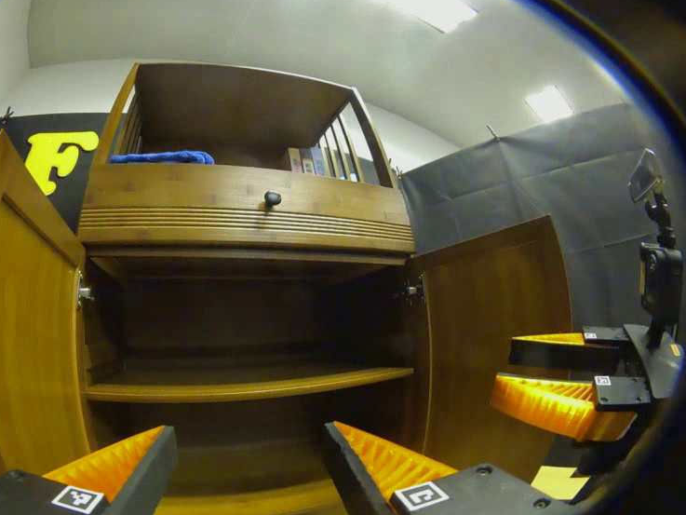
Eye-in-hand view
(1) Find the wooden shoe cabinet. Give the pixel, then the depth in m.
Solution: column 247, row 229, 0.411 m
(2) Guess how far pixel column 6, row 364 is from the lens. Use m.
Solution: 0.080 m
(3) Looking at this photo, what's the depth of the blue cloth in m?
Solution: 0.421 m
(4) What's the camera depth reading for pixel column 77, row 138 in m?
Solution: 0.643 m
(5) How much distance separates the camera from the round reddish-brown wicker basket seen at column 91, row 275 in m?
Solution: No round reddish-brown wicker basket in view, so I can't say.
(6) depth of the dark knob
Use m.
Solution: 0.426 m
